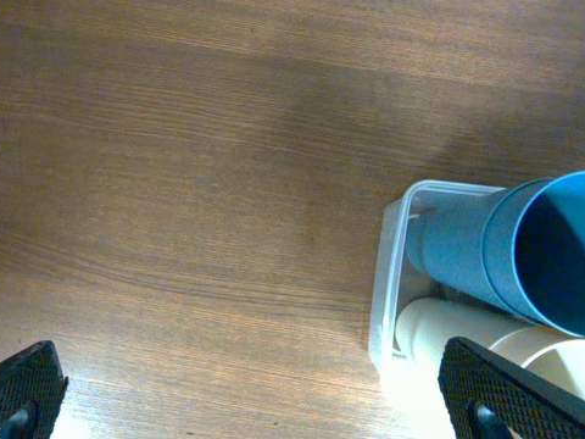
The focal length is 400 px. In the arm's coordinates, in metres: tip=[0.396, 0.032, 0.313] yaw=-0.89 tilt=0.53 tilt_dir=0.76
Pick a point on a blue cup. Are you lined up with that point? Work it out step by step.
Blue cup: pixel (535, 245)
Spot straight below the gripper: (267, 275)
Offset right in the picture ≈ 0.204 m
Offset up in the picture ≈ 0.033 m
Picture right, in the arm's axes = (cos(yaw), sin(yaw)) = (cos(-0.89), sin(-0.89)) = (0.629, -0.777)
Picture up, in the arm's axes = (-sin(yaw), cos(yaw)) = (0.777, 0.629)
Move = offset right × picture right + offset up × picture up = 0.204 × (0.629, -0.777) + 0.033 × (0.777, 0.629) = (0.154, -0.138) m
New position = tip + move = (0.396, 0.032) + (0.154, -0.138) = (0.550, -0.106) m
Length of the move = √(0.154² + (-0.138)²) = 0.207 m
Lined up (within 0.02 m)? 0.207 ≥ 0.02, so no
